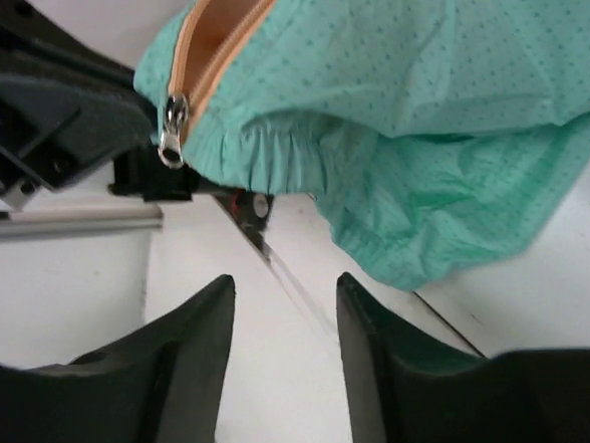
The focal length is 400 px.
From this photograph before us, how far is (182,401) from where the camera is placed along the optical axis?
3.24 inches

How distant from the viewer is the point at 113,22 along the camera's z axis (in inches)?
24.76

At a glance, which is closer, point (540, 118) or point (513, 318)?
point (540, 118)

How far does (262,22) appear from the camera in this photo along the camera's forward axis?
0.13 meters

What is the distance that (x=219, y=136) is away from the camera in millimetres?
135

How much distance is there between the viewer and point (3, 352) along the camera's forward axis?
2.711 ft

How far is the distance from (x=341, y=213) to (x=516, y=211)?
0.324ft

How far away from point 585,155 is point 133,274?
2.837 ft

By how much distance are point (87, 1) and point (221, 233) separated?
0.40 m

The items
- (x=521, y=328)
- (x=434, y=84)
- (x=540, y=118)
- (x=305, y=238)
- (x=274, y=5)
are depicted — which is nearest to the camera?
(x=274, y=5)

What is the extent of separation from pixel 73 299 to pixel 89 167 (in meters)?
0.78

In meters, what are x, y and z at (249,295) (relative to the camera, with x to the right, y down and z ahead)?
(-0.060, 0.098, 0.522)

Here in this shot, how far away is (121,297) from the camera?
907 millimetres

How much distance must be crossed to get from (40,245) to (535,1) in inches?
31.98

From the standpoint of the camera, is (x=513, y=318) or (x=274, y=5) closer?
(x=274, y=5)

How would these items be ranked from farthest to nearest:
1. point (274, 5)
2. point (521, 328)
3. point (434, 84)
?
1. point (521, 328)
2. point (434, 84)
3. point (274, 5)

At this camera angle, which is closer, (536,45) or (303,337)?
(536,45)

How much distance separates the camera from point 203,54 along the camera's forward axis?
141 millimetres

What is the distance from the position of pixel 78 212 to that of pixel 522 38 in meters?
0.70

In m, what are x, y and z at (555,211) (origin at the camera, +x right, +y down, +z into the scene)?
(0.141, -0.005, 0.211)

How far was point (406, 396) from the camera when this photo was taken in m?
0.05

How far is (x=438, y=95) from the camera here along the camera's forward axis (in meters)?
0.16

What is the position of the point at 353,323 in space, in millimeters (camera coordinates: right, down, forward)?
(15, 26, 100)
